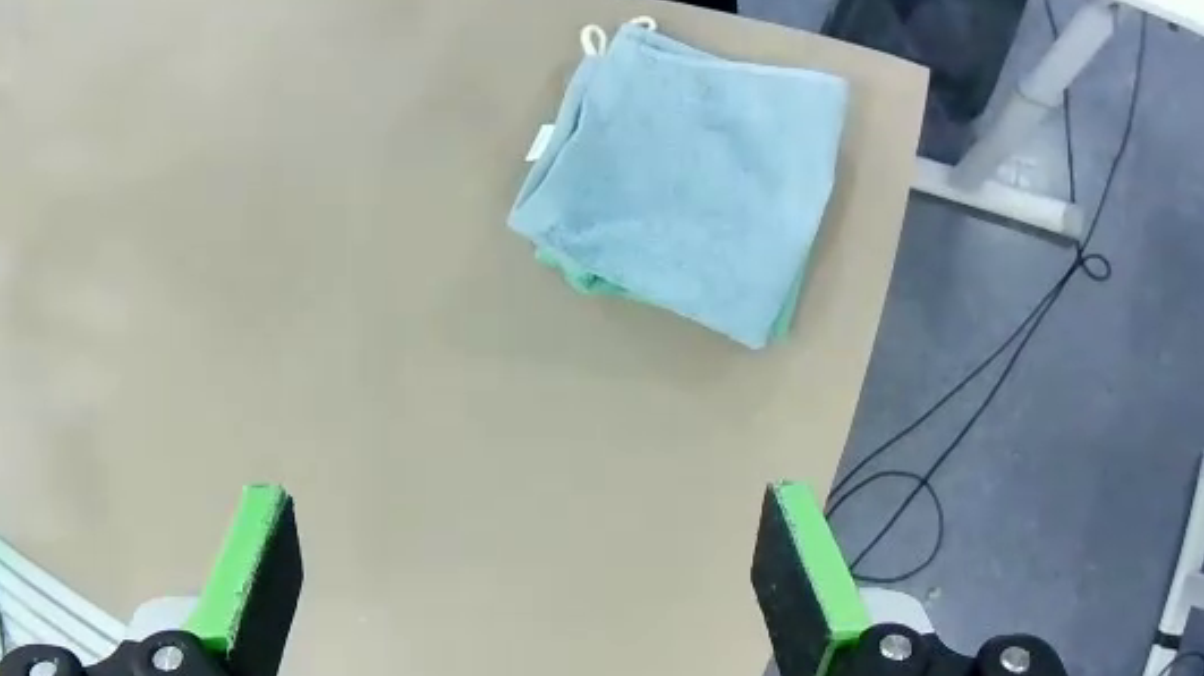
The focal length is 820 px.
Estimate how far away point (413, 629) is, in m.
0.546
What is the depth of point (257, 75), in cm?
65.9
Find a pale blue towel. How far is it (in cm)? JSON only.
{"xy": [681, 184], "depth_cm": 51.4}
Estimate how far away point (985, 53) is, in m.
1.143
